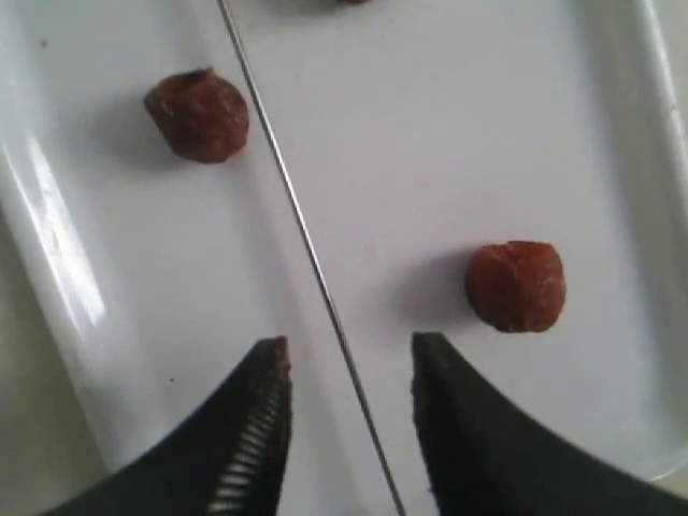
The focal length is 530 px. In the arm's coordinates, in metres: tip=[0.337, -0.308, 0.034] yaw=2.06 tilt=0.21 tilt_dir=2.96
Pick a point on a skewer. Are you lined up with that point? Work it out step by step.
Skewer: pixel (304, 230)
Going straight down, the gripper lands at: (327, 307)
Error right in the image ~ -0.007 m
Error up in the image ~ 0.024 m
Image right, in the arm's axes = (cos(yaw), sin(yaw)) = (cos(2.06), sin(2.06)) = (-0.470, 0.883)
Image up, in the arm's axes = (-sin(yaw), cos(yaw)) = (-0.883, -0.470)
Move = error right * image right + error up * image up = -0.007 * (-0.470, 0.883) + 0.024 * (-0.883, -0.470) = (-0.018, -0.017) m
Target = tip + move = (0.337, -0.308) + (-0.018, -0.017) = (0.319, -0.325) m
Distance to move = sqrt((-0.018)**2 + (-0.017)**2) = 0.025 m
Lined up (within 0.02 m)? 0.025 >= 0.02, so no
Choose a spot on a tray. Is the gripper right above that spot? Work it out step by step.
Tray: pixel (452, 129)
Going straight down, the gripper lands at: (327, 307)
Error right in the image ~ 0.039 m
Error up in the image ~ 0.054 m
Image right, in the arm's axes = (cos(yaw), sin(yaw)) = (cos(2.06), sin(2.06)) = (-0.470, 0.883)
Image up, in the arm's axes = (-sin(yaw), cos(yaw)) = (-0.883, -0.470)
Move = error right * image right + error up * image up = 0.039 * (-0.470, 0.883) + 0.054 * (-0.883, -0.470) = (-0.066, 0.009) m
Target = tip + move = (0.337, -0.308) + (-0.066, 0.009) = (0.271, -0.299) m
Distance to move = sqrt((-0.066)**2 + 0.009**2) = 0.067 m
Lined up (within 0.02 m)? 0.067 >= 0.02, so no
